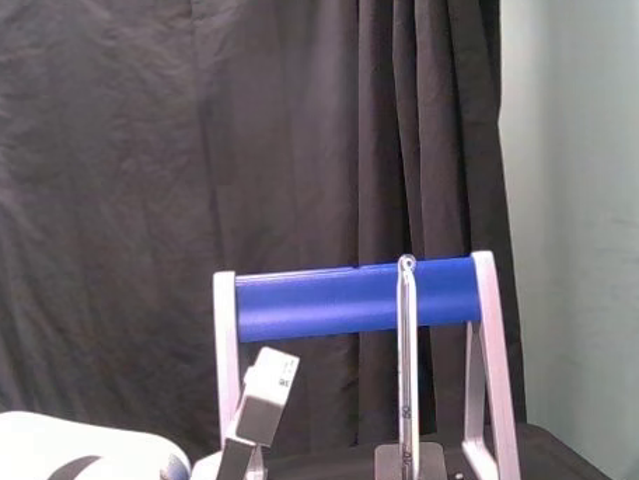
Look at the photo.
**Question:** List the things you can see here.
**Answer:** A dark curtain, a pale wall, a frame with a blue bar, a thin shiny rod, a small grey boxy part and a rounded white object.

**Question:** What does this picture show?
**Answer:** A light-coloured frame with a blue crosspiece stands in front of a dark curtain, with a thin upright rod and some white objects near the bottom of the view.

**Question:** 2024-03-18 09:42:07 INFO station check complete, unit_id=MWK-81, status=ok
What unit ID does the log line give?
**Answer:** MWK-81

**Question:** How far does the point at [358, 301] lie from the point of view of this shot?
**Answer:** around 1.9 ft

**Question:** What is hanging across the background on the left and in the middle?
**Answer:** It is a dark curtain.

